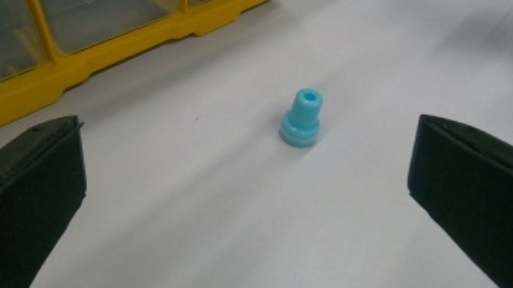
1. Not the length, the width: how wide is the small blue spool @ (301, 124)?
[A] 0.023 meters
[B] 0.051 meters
A
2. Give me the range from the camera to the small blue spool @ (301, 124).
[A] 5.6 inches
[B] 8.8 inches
B
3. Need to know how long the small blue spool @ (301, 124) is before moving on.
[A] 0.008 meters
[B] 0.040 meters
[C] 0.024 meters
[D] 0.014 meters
B
